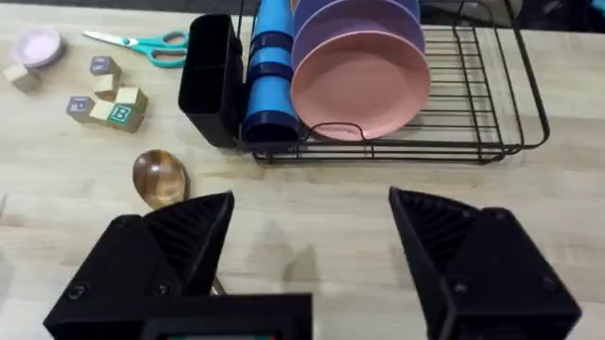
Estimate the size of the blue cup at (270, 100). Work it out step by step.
Actual size: about 9.0 cm
Edge pixels: (270, 76), (270, 141)
Size in the image = 141 - 76 = 65 px
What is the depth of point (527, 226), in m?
0.48
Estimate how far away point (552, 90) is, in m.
0.57
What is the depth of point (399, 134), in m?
0.54
